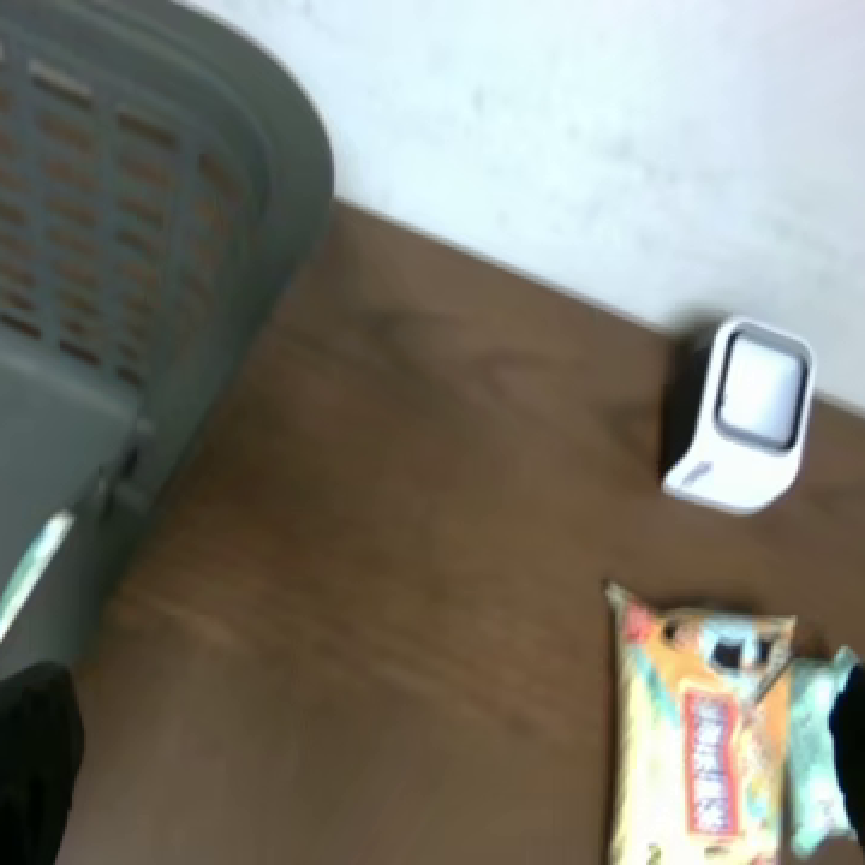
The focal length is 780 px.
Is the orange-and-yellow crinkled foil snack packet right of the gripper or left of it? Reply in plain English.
The lateral correction needed for the orange-and-yellow crinkled foil snack packet is to the right.
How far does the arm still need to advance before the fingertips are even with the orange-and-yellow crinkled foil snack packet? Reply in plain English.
Measured along the approach axis, the fingertips are short of the orange-and-yellow crinkled foil snack packet by 29.4 cm.
